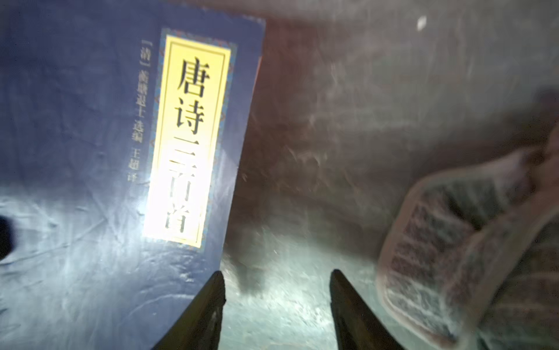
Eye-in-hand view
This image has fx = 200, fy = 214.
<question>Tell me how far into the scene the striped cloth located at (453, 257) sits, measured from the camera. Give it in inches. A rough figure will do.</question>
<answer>5 in</answer>
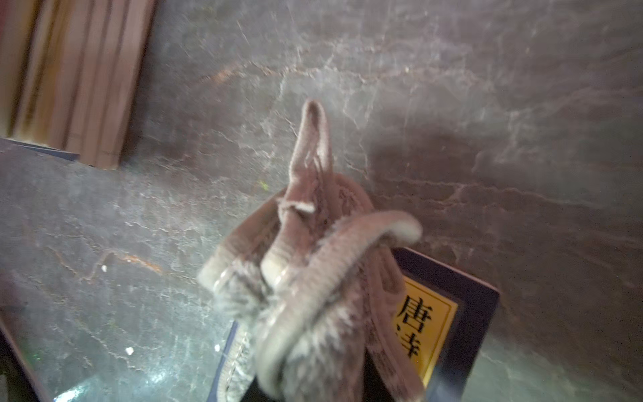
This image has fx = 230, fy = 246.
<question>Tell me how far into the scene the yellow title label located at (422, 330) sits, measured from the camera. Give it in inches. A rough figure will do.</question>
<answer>4 in</answer>
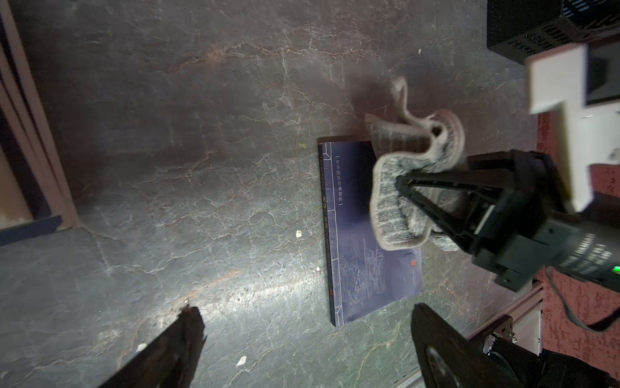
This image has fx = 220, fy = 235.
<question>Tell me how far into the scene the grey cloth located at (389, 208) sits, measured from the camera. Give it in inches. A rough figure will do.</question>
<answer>8 in</answer>
